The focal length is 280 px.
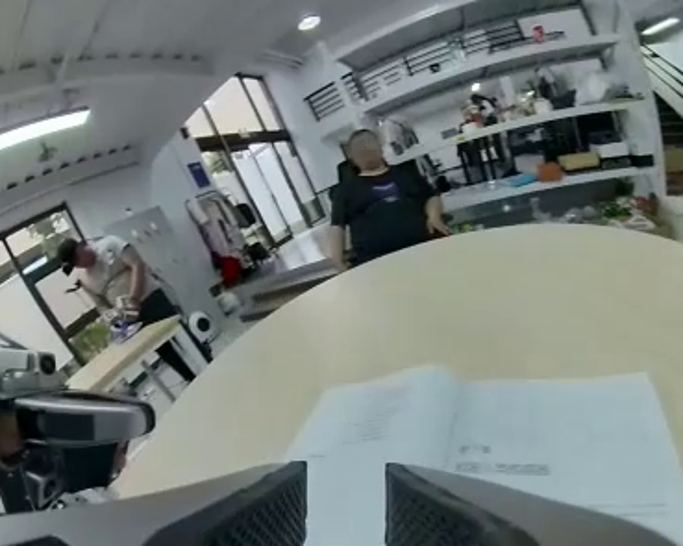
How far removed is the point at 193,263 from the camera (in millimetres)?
4023

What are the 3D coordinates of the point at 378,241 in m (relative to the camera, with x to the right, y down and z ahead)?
(0.201, -0.175, 1.544)

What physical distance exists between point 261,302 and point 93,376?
241.7 cm

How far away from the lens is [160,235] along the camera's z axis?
3.335 meters

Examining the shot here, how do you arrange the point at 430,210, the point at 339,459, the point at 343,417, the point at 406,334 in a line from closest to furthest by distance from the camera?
the point at 339,459 → the point at 343,417 → the point at 406,334 → the point at 430,210

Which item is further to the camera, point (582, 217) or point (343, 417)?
point (582, 217)

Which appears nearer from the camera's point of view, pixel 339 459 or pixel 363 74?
pixel 339 459

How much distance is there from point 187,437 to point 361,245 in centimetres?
134.1

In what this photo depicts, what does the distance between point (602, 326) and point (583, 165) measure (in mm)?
1920

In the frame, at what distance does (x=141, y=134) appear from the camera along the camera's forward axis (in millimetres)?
3241

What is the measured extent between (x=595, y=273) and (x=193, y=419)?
2.248ft

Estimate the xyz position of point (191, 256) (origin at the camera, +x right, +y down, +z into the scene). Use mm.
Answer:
(-2277, -316, 4034)

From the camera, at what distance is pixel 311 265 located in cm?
334.3

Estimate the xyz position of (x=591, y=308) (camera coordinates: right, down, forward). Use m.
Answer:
(0.304, 0.029, 0.272)

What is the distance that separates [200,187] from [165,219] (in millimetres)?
1253

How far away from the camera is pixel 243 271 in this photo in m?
4.527

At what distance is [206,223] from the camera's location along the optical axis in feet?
13.755

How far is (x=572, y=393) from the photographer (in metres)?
0.182

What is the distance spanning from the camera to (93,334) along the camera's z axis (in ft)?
9.543

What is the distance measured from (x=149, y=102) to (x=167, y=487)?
12.644 ft

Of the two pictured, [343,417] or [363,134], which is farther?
[363,134]

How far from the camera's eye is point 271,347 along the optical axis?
54.0 centimetres

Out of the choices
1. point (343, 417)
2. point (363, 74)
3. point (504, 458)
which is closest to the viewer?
point (504, 458)
